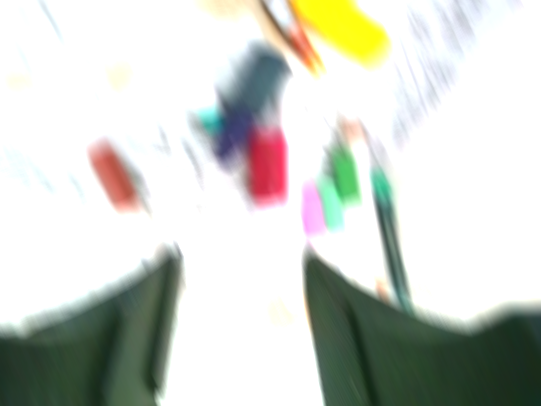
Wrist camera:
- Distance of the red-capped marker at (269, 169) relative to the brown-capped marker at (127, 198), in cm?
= 7.0
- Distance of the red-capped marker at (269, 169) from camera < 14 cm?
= No.
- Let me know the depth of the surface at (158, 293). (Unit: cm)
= 10.5
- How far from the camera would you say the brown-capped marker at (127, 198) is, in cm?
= 16.4
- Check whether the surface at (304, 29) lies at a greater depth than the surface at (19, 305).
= Yes.
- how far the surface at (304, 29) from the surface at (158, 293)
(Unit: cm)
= 15.8
